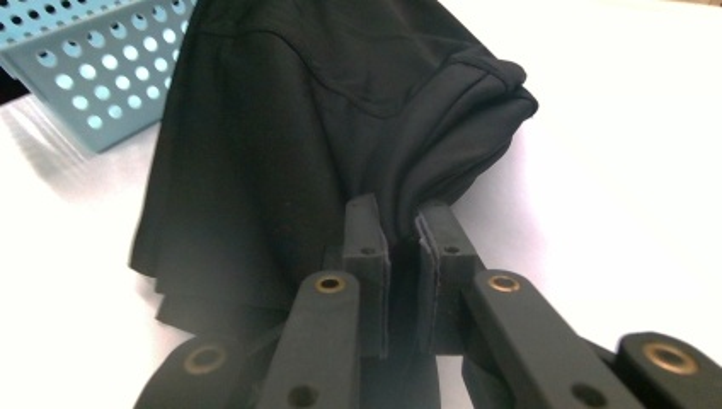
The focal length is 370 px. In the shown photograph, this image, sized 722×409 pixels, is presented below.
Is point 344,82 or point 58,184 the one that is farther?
point 58,184

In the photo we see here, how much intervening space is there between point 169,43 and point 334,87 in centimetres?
17.2

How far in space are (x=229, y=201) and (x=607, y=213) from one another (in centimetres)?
18.3

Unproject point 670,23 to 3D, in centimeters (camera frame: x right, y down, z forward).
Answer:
(25.5, -14.9, 30.3)

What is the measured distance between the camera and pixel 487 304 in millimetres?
64

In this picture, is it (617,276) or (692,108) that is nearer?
(617,276)

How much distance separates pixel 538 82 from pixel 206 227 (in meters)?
0.24

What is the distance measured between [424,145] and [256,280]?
88mm

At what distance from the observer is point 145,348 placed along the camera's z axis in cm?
16.6

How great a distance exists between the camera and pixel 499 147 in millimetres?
130

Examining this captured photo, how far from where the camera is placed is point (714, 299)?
150mm

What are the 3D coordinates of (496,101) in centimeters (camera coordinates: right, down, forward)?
(4.9, -3.7, 13.2)

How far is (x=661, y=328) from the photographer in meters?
0.14

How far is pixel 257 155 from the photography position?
6.37 inches

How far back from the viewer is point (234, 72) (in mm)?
177

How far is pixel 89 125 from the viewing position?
0.26 meters

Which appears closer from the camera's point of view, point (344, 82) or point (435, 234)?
point (435, 234)

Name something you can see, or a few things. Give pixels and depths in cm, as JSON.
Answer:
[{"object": "black garment", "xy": [315, 109], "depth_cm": 16.6}, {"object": "basket", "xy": [84, 58], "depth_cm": 23.7}]
